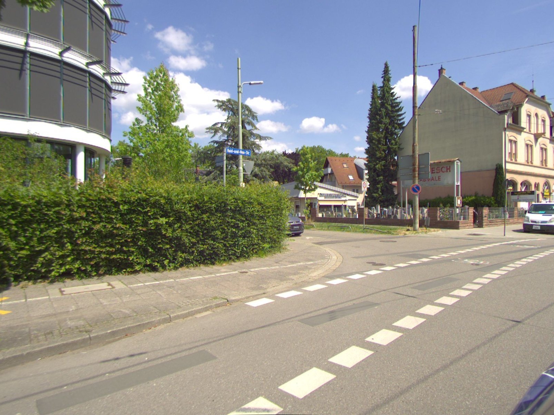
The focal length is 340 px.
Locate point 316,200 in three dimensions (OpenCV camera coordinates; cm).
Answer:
(434, -75, 3714)

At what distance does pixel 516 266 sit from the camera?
846cm

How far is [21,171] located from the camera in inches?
414

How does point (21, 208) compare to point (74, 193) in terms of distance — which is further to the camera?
point (74, 193)

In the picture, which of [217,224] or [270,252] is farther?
[270,252]

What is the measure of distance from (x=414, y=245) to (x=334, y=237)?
3.97 metres

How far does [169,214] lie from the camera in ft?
25.6

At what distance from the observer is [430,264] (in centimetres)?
901

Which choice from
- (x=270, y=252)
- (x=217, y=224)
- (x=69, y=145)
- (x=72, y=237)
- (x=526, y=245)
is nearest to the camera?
(x=72, y=237)

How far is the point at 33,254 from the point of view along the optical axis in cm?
644

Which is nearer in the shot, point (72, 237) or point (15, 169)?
point (72, 237)

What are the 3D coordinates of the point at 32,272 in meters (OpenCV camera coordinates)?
(-4.64, 1.19, 6.53)

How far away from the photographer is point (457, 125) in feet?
122

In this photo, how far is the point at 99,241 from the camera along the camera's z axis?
7.05 meters

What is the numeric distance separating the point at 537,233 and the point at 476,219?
7718mm

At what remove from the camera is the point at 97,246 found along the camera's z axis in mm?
7002

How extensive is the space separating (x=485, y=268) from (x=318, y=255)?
4297 millimetres

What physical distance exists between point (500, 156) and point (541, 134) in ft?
28.1

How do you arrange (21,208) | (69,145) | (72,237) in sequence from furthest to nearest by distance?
(69,145), (72,237), (21,208)

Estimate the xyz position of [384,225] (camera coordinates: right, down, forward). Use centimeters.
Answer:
(758, 121, 2418)

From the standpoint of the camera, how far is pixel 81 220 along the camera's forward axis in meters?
6.85

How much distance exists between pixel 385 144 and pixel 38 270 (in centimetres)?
4266

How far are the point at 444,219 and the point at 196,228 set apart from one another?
20226 millimetres
